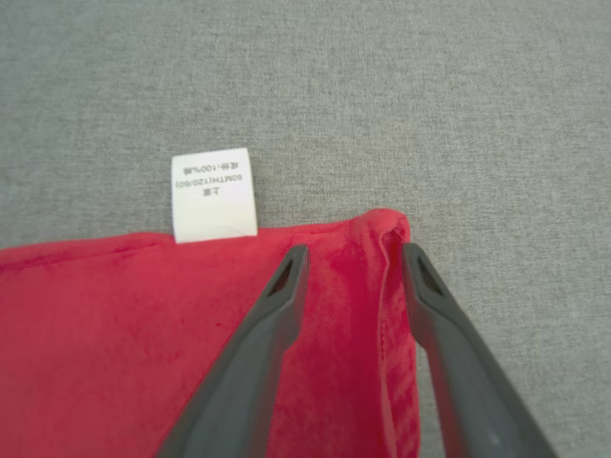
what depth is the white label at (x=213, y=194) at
Close to 11.1 centimeters.
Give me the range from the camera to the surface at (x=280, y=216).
I'd estimate 12.0 centimeters.
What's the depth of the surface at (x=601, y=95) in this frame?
Estimated at 14.1 centimeters.
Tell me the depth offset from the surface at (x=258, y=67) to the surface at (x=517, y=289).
Close to -2.3 centimeters.
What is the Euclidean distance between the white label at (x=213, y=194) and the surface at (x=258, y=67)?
About 6.6 centimeters, straight-line.
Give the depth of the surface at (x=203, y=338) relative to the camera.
Its depth is about 10.4 centimeters.
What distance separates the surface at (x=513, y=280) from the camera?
Estimated at 11.6 centimeters.
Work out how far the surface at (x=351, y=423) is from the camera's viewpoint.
Maybe 9.8 centimeters.
